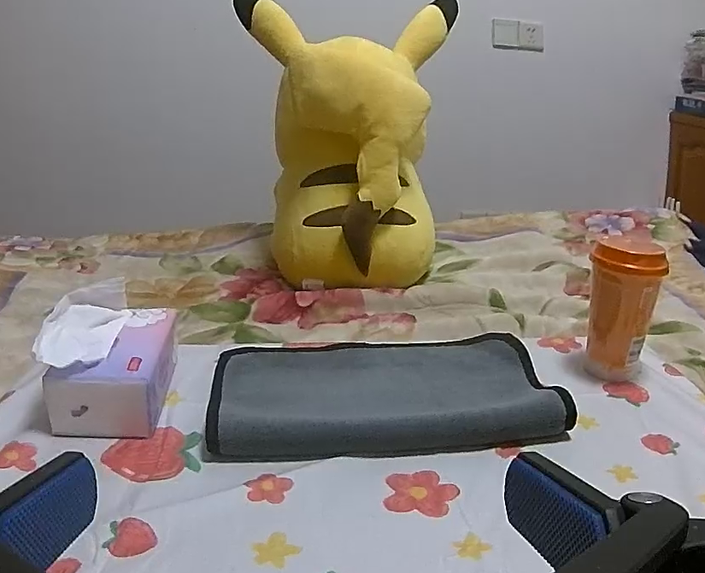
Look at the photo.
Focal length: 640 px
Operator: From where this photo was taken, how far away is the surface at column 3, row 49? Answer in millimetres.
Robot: 1598 mm
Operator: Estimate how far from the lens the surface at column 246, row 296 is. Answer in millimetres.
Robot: 878 mm
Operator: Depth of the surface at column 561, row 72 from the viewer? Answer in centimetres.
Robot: 187.5 cm
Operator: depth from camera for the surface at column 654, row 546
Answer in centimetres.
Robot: 7.9 cm
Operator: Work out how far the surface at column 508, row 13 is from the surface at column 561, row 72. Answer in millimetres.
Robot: 252 mm
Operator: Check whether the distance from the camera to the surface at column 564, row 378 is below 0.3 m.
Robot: no
